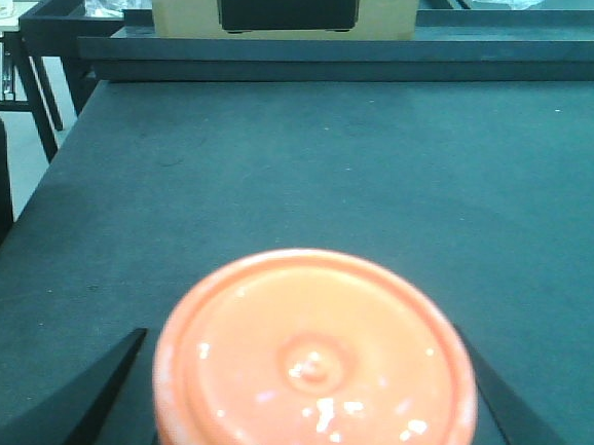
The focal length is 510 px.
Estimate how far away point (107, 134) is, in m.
0.801
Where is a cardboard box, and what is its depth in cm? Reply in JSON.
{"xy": [314, 15], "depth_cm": 88.8}
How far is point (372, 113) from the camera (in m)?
0.862
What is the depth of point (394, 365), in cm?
8.9
